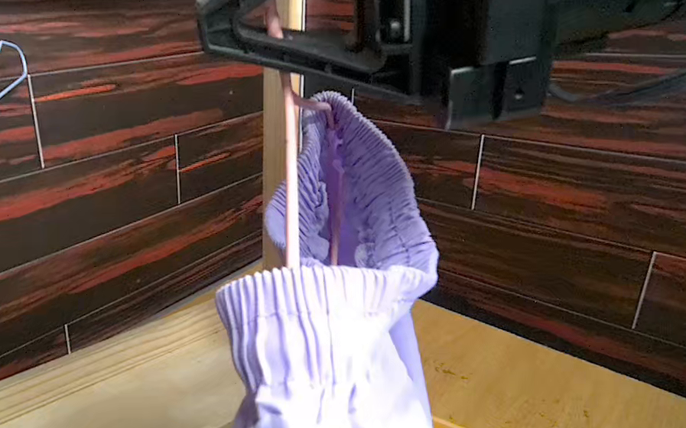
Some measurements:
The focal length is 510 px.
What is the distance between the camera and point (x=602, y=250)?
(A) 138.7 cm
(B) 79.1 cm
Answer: (B)
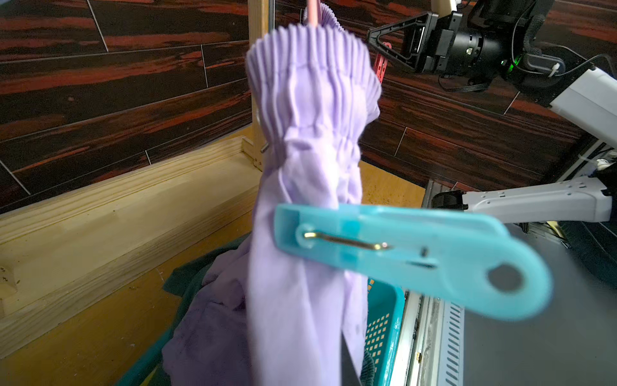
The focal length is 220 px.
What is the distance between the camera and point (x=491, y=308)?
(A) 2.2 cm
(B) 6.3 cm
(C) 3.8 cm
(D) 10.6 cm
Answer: (B)
